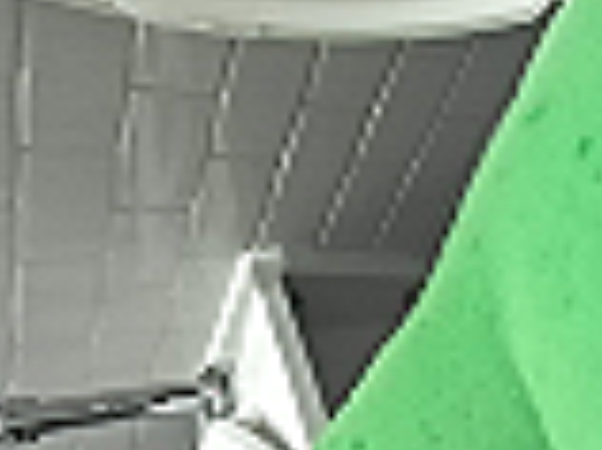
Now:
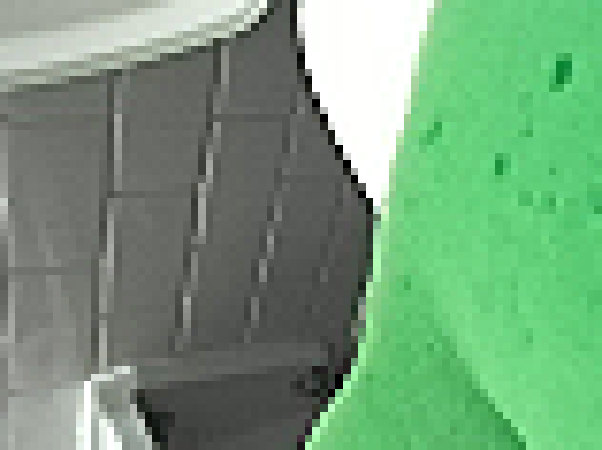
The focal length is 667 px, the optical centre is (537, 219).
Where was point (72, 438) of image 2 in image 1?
[221, 300]
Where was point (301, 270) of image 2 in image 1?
[432, 196]
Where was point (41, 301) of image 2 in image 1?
[229, 181]
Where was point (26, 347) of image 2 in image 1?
[204, 218]
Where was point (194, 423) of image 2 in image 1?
[318, 309]
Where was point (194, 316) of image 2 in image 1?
[339, 218]
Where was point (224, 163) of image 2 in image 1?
[397, 92]
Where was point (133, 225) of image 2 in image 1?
[313, 131]
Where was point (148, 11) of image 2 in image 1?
out of view
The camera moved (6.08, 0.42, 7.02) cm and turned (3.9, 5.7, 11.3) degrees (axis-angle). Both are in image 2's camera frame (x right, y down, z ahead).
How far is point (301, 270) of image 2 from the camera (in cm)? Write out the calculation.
Same point in image 1: (432, 196)
Lens distortion: small
With the camera's turn undone = (432, 196) rotated by (-3.9, -5.7, -11.3) degrees = (365, 269)
Parallax in x = 365 - 301 = 64 px
Pixels from centre = 365 - 537 = -172 px
Depth = (focal length · move right - pixels from centre · move ahead) / parallax = (667 · 6.08 - (-172) · 7.02) / 64 = (4055.36 - (-1207.44)) / 64 = 5262.8 / 64 = 82.2 cm
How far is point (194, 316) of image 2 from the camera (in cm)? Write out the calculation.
Same point in image 1: (339, 218)
Lens distortion: small
With the camera's turn undone = (339, 218) rotated by (-3.9, -5.7, -11.3) degrees = (272, 311)
Parallax in x = 272 - 194 = 78 px
Pixels from centre = 272 - 537 = -265 px
Depth = (focal length · move right - pixels from centre · move ahead) / parallax = (667 · 6.08 - (-265) · 7.02) / 78 = (4055.36 - (-1860.3)) / 78 = 5915.66 / 78 = 75.8 cm
